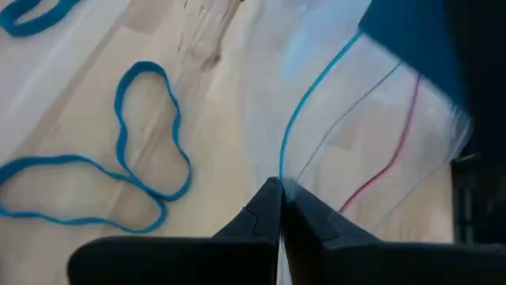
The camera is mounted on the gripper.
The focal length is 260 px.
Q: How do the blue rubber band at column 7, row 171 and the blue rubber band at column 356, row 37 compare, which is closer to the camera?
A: the blue rubber band at column 7, row 171
